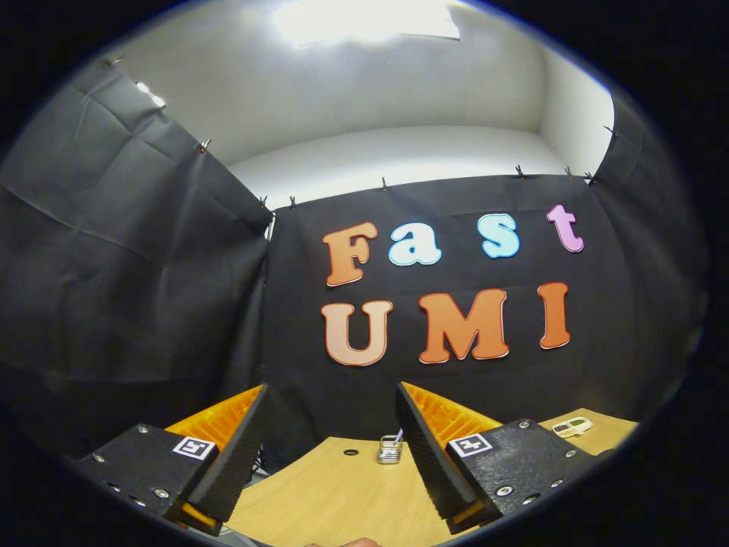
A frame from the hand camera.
Q: Estimate the distance from the camera to the spot at x=505, y=222. In inches, please.
A: approximately 41.9 in
Q: I need to know: is the spot at x=179, y=356 over 46 in from the camera? Write 1 for yes and 0 for no.
A: 0
Q: Estimate how far the spot at x=474, y=396 lies from the spot at x=356, y=229 in the physical scene. In inches, please.
A: approximately 40.5 in
Q: how far is the spot at x=226, y=372 from the spot at x=253, y=161 in real life
In inches, please.
A: approximately 117.8 in
